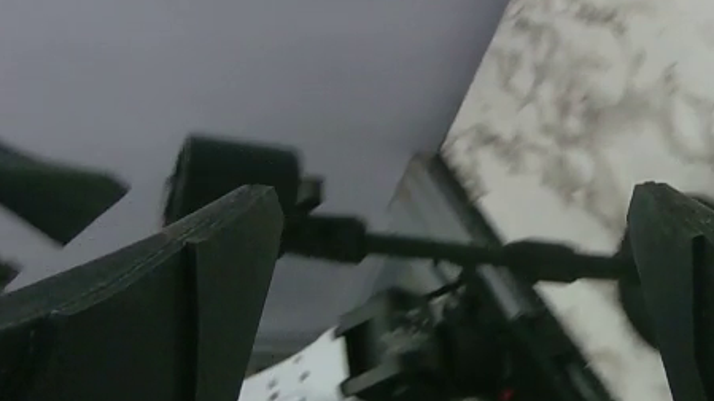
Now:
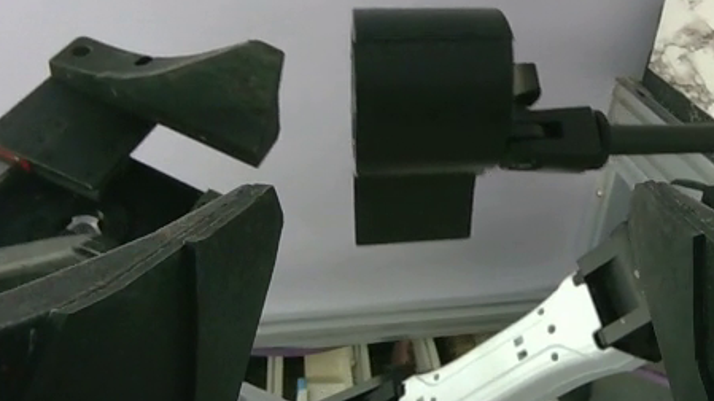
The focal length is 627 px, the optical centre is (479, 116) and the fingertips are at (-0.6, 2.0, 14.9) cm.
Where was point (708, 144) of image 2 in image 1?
[439, 254]
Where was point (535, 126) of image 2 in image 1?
[312, 228]
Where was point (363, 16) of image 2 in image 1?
[199, 143]
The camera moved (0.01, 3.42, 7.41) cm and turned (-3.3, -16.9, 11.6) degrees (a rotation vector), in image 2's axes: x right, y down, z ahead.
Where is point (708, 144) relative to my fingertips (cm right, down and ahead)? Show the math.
Same point in image 1: (439, 254)
Lens distortion: small
Corrected for the turn = (439, 254) rotated by (3.3, 16.9, -11.6) degrees = (651, 207)
Disparity in y = 207 - 144 = 63 px
Pixels from centre = 207 - 116 = 91 px
Depth = (focal length * move down - pixels from centre * move ahead) / disparity = (627 * 3.42 - 91 * 7.41) / 63 = (2144.34 - 674.31) / 63 = 1470.03 / 63 = 23.3 cm
Right of the camera = (x - centre x) * depth / focal length = (708 - 479) * 23.3 / 627 = 8.5 cm
Down from the camera = (y - centre y) * depth / focal length = (144 - 116) * 23.3 / 627 = 1.0 cm
From the fingertips = (right, down, depth) - fingertips = (8.5, 1.0, 23.3) - (-0.6, 2.0, 14.9) = (9.1, -1.0, 8.4) cm
Between the fingers? no
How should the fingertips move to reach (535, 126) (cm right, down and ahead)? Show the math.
Same point in image 1: (312, 228)
Lens distortion: small
Corrected for the turn = (312, 228) rotated by (3.3, 16.9, -11.6) degrees = (521, 200)
Disparity in y = 200 - 126 = 74 px
Pixels from centre = 200 - 116 = 84 px
Depth = (focal length * move down - pixels from centre * move ahead) / disparity = (627 * 3.42 - 84 * 7.41) / 74 = (2144.34 - 622.44) / 74 = 1521.9 / 74 = 20.6 cm
Right of the camera = (x - centre x) * depth / focal length = (535 - 479) * 20.6 / 627 = 1.8 cm
Down from the camera = (y - centre y) * depth / focal length = (126 - 116) * 20.6 / 627 = 0.3 cm
From the fingertips = (right, down, depth) - fingertips = (1.8, 0.3, 20.6) - (-0.6, 2.0, 14.9) = (2.4, -1.7, 5.7) cm
Between the fingers? no
